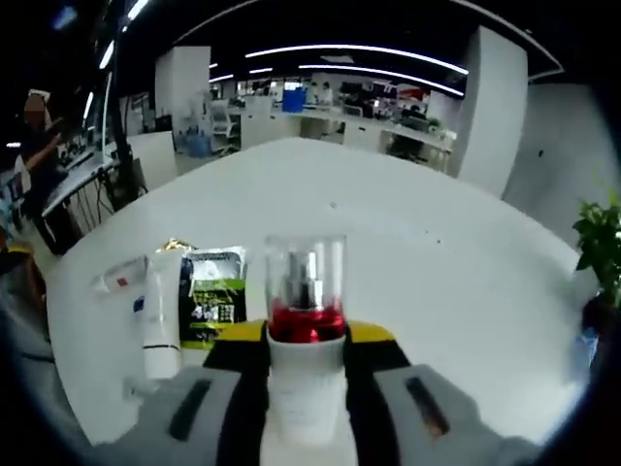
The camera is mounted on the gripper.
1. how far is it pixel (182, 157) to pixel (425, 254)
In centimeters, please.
401.8 cm.
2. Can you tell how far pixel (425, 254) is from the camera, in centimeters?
30.6 cm.
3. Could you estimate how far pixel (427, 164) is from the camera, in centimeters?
259.0 cm.
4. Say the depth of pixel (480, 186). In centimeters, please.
175.8 cm.
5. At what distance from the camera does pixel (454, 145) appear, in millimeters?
1986 mm.
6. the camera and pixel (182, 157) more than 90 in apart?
Yes.
